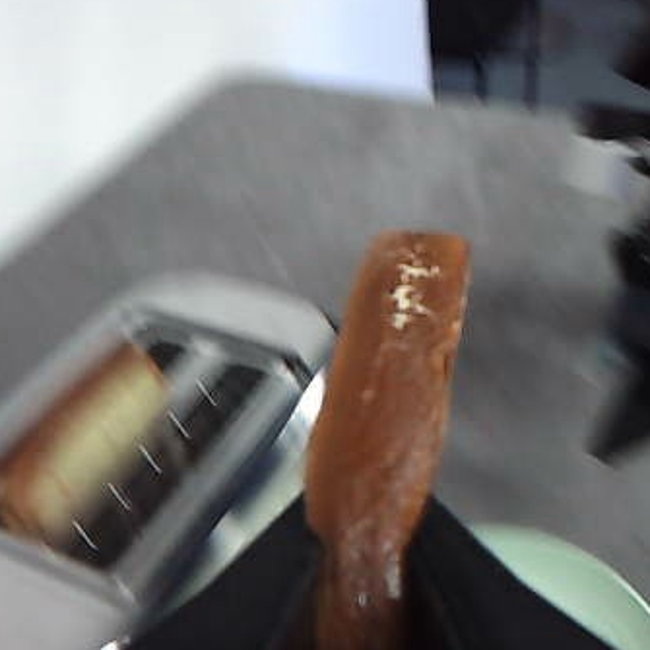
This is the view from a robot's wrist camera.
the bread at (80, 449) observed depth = 0.41 meters
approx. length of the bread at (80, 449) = 0.10 meters
